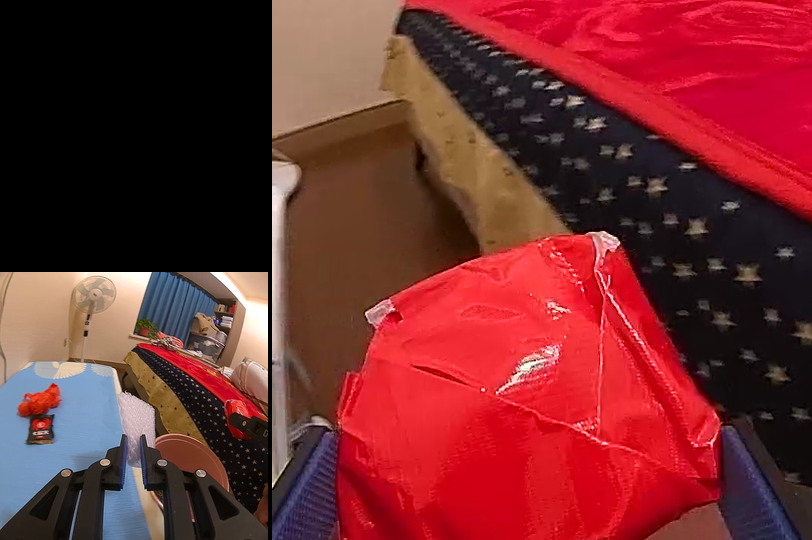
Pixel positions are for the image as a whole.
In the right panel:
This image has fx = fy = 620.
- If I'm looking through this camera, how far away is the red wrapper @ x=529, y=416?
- 105 mm
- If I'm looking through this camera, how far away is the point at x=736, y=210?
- 269 mm
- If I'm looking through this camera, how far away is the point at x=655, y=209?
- 325 mm
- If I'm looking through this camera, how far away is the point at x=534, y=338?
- 117 mm
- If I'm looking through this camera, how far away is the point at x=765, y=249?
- 252 mm
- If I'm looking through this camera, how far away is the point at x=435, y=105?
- 855 mm
